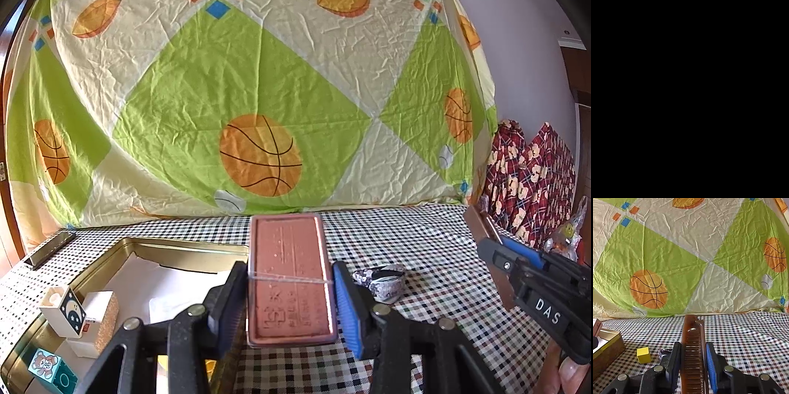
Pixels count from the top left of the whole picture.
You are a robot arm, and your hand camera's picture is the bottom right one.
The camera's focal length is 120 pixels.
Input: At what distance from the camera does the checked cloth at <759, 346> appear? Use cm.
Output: 25.1 cm
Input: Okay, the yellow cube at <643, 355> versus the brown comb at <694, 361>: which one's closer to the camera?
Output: the brown comb
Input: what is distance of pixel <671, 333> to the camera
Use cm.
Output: 36.0 cm
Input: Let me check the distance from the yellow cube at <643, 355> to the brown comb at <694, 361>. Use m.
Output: 0.177 m
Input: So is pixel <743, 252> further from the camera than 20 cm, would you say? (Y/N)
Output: Y
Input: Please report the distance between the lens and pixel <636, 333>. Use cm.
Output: 36.5 cm
